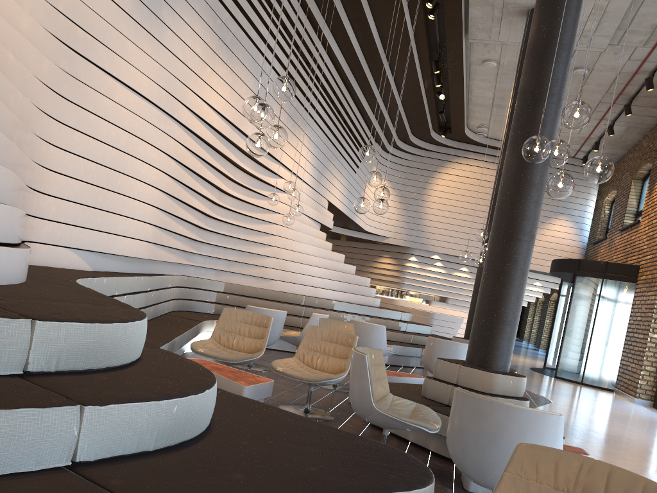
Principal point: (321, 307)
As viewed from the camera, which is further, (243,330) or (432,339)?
(432,339)

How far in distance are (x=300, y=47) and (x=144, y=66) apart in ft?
14.3

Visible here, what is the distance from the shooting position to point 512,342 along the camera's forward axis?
4.79 m

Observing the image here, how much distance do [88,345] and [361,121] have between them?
12500 millimetres

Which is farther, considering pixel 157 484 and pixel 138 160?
pixel 138 160

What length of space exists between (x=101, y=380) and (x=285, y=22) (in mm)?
7514

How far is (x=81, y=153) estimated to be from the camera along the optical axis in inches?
175

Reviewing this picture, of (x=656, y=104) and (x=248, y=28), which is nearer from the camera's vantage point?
(x=248, y=28)

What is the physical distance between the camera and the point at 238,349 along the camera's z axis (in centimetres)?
555

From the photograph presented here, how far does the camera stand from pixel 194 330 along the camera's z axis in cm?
693

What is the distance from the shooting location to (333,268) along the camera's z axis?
10543 millimetres

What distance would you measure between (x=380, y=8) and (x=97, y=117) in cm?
643

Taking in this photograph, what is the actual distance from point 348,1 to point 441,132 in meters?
7.64

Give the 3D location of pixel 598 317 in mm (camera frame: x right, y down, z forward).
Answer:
(6080, 213, 12445)

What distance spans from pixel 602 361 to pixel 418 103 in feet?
23.6

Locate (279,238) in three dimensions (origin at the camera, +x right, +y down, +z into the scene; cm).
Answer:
(-70, -114, 933)

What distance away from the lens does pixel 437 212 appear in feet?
55.3

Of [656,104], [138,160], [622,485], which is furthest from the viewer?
[656,104]

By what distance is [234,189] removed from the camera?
316 inches

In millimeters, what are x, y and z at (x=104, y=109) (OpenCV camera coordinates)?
(-1770, -1611, 4599)

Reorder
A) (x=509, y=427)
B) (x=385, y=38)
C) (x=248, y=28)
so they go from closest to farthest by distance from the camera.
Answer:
1. (x=509, y=427)
2. (x=248, y=28)
3. (x=385, y=38)

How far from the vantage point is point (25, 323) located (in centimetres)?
166

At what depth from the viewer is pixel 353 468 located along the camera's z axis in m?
1.97
